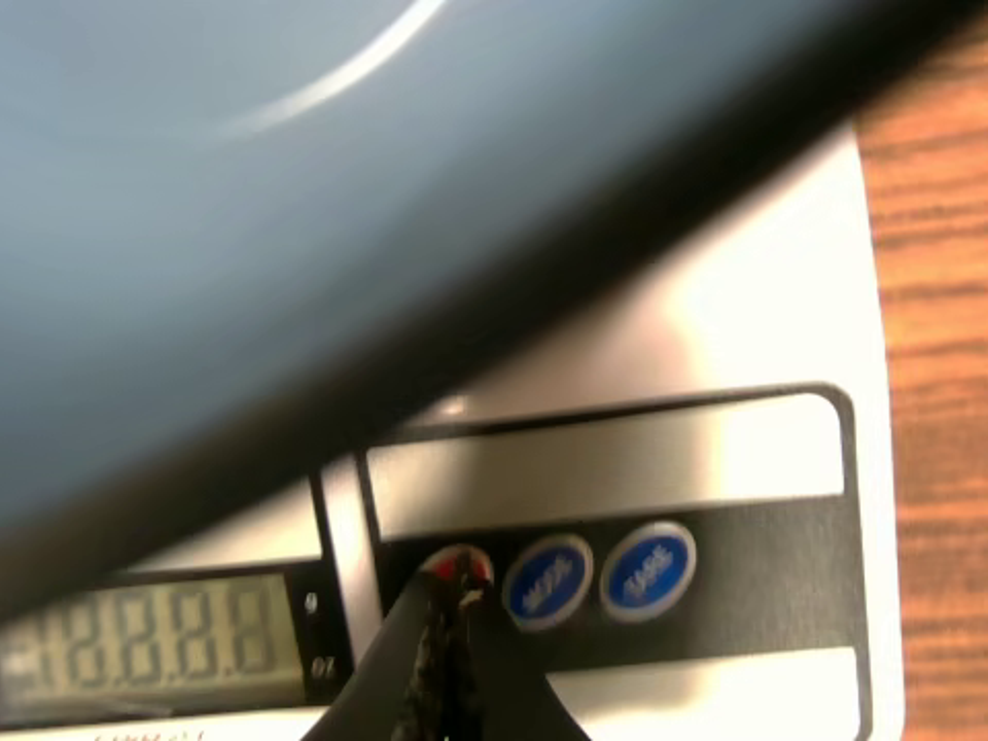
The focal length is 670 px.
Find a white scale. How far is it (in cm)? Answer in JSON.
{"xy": [688, 412], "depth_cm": 9.1}
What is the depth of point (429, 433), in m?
0.095
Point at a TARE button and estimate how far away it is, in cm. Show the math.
Location: (651, 558)
Edges: (608, 612), (688, 532)
Apparent span = √((688 − 608)² + (612 − 532)²) = 113 px
Real span ≈ 1.6 cm
Depth = focal length × real span / apparent span = 670 × 1.6 / 113 = 9.5 cm
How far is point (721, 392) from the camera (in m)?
0.091
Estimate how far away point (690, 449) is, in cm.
9.2
